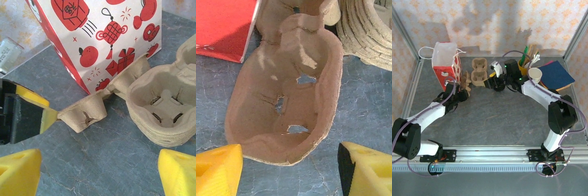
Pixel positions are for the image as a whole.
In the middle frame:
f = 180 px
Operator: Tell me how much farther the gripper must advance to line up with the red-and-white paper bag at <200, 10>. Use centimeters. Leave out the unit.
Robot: 4.4
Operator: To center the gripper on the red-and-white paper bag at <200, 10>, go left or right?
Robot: left
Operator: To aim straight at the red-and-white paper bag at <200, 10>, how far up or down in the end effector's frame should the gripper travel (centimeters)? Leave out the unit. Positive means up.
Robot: 6.5
